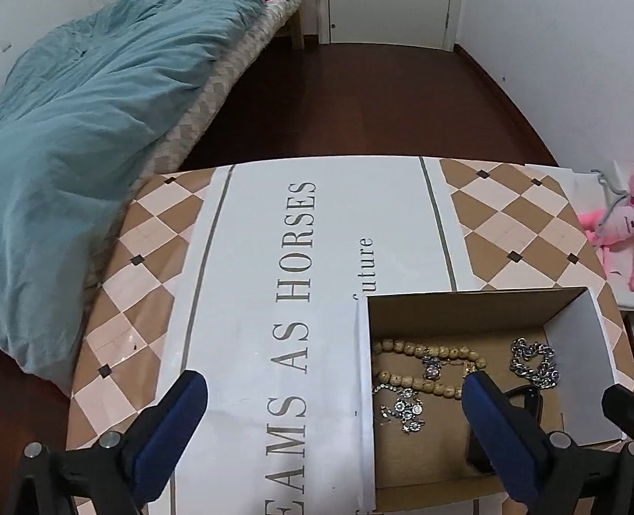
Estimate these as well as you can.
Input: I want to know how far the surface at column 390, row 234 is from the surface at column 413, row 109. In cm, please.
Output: Approximately 120.3 centimeters.
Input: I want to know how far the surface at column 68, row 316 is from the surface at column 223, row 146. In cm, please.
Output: Approximately 103.5 centimeters.
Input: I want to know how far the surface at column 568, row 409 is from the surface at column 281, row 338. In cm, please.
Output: Approximately 24.6 centimeters.
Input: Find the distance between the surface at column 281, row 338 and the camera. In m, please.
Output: 0.242 meters.
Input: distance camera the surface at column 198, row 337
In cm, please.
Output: 24.5 centimeters or so.
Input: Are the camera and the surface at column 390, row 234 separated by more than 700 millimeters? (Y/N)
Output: N
